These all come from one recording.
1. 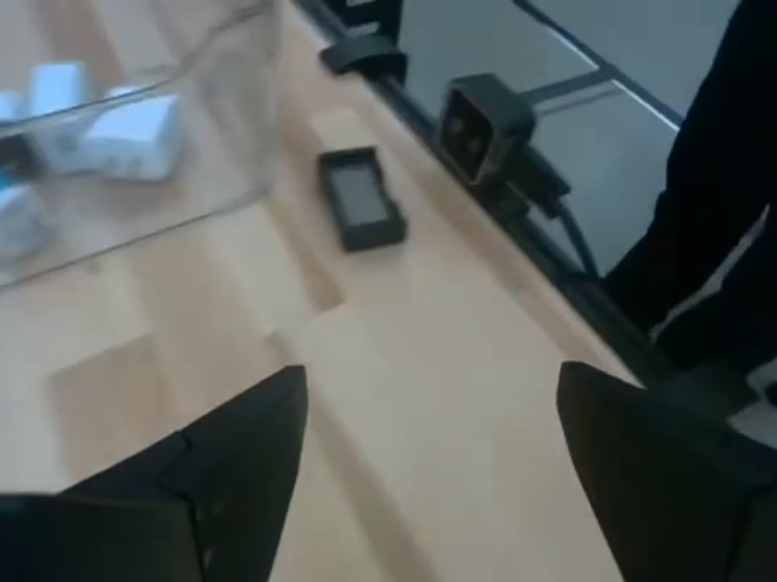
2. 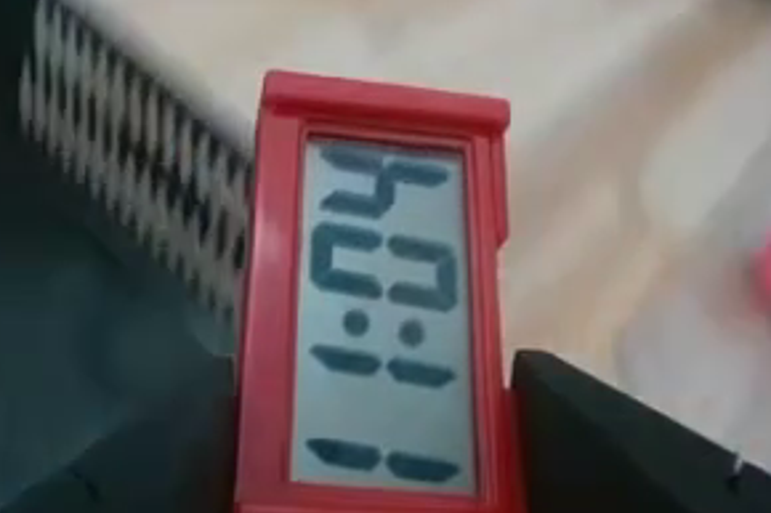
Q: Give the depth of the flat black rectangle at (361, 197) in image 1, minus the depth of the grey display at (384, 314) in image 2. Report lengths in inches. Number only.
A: 8.0
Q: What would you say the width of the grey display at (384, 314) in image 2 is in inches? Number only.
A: 0.8
